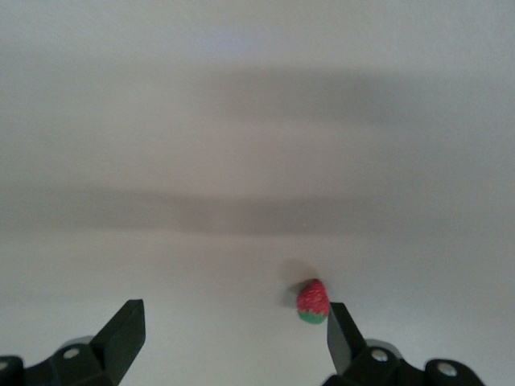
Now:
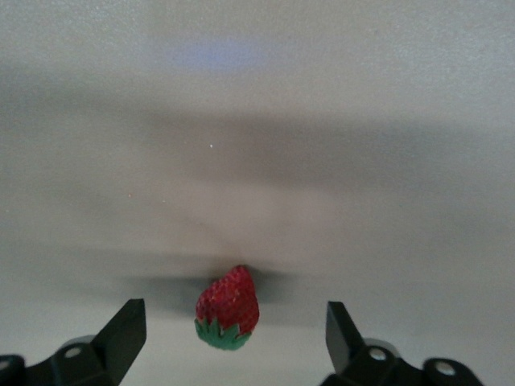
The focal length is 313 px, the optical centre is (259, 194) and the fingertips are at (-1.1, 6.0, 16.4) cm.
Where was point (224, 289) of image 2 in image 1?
[313, 295]
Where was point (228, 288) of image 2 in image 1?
[315, 294]
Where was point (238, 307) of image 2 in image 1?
[322, 304]
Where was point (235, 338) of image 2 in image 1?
[320, 318]
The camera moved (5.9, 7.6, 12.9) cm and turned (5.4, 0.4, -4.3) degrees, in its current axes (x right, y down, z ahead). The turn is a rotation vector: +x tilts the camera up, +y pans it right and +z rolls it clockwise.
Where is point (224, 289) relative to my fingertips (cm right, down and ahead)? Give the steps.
Same point in image 1: (313, 295)
Lens distortion: small
Without the rotation = (313, 295) rotated by (-5.4, -0.4, 4.3) degrees = (304, 332)
Disparity in x = 304 − 224 = 80 px
Pixels from centre = 304 − 259 = 45 px
Depth = (focal length × move right − pixels from centre × move ahead) / disparity = (313 × 5.9 − 45 × 12.9) / 80 = (1846.7 − 580.5) / 80 = 1266.2 / 80 = 15.8 cm
Right of the camera = (x − centre x) × depth / focal length = (224 − 259) × 15.8 / 313 = -1.8 cm
Down from the camera = (y − centre y) × depth / focal length = (289 − 194) × 15.8 / 313 = 4.8 cm
Offset = (right, down, depth) − fingertips = (-1.8, 4.8, 15.8) − (-1.1, 6.0, 16.4) = (-0.7, -1.2, -0.6) cm
Between the fingers? maybe
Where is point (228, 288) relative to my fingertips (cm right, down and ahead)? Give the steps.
Same point in image 1: (315, 294)
Lens distortion: small
Without the rotation = (315, 294) rotated by (-5.4, -0.4, 4.3) degrees = (306, 332)
Disparity in x = 306 − 228 = 78 px
Pixels from centre = 306 − 259 = 47 px
Depth = (focal length × move right − pixels from centre × move ahead) / disparity = (313 × 5.9 − 47 × 12.9) / 78 = (1846.7 − 606.3) / 78 = 1240.4 / 78 = 15.9 cm
Right of the camera = (x − centre x) × depth / focal length = (228 − 259) × 15.9 / 313 = -1.6 cm
Down from the camera = (y − centre y) × depth / focal length = (288 − 194) × 15.9 / 313 = 4.8 cm
Offset = (right, down, depth) − fingertips = (-1.6, 4.8, 15.9) − (-1.1, 6.0, 16.4) = (-0.5, -1.2, -0.5) cm
Between the fingers? maybe
